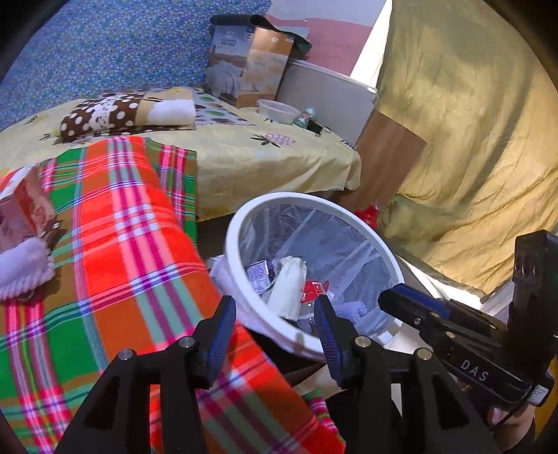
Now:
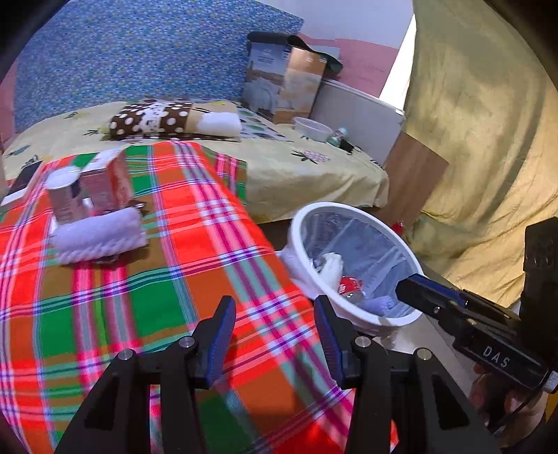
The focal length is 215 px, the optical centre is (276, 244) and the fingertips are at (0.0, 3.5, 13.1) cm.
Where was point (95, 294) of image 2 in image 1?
[21, 335]
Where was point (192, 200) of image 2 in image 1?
[110, 210]
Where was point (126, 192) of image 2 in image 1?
[44, 212]
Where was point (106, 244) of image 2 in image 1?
[19, 280]
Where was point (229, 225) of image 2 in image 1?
[146, 239]
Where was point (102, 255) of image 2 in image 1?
[19, 292]
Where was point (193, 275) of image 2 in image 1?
[102, 309]
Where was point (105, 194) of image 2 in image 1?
[20, 221]
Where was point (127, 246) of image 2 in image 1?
[34, 282]
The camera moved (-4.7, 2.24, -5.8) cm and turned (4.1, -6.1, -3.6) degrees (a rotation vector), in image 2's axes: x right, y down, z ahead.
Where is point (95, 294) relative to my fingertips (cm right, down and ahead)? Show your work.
Same point in image 1: (21, 335)
Lens distortion: too large to triangulate
Estimated depth ≈ 13.6 cm
Right of the camera ≈ -16.0 cm
Down from the camera ≈ 4.4 cm
From the fingertips = (right, down, depth) - fingertips = (-16.0, 4.4, 13.6) - (0.0, 3.5, 13.1) = (-16.0, 0.9, 0.5) cm
Between the fingers? no
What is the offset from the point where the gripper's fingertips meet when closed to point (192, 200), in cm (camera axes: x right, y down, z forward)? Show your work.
Same point in image 1: (110, 210)
Lens distortion: too large to triangulate
Estimated depth ≈ 25.2 cm
Right of the camera ≈ -10.6 cm
Down from the camera ≈ -5.6 cm
From the fingertips = (right, down, depth) - fingertips = (-10.6, -5.6, 25.2) - (0.0, 3.5, 13.1) = (-10.6, -9.1, 12.1) cm
Between the fingers? no
